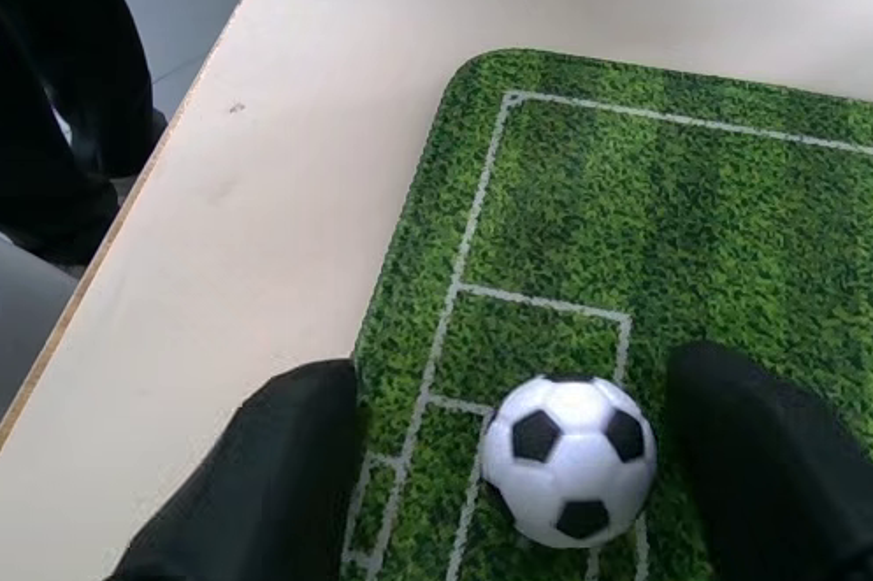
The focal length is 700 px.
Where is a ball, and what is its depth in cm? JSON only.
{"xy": [566, 457], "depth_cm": 8.5}
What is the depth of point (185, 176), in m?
0.127
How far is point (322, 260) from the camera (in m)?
0.120
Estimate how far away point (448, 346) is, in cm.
10.9
